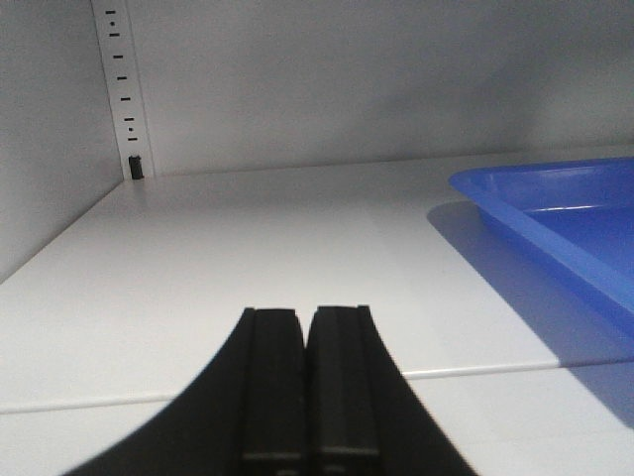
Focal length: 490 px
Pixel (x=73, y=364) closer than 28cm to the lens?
Yes.
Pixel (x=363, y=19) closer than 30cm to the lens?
No.
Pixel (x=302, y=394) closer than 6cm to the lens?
No.
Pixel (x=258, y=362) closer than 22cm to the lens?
Yes.
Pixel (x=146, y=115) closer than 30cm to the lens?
No.
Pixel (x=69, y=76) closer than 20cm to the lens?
No.
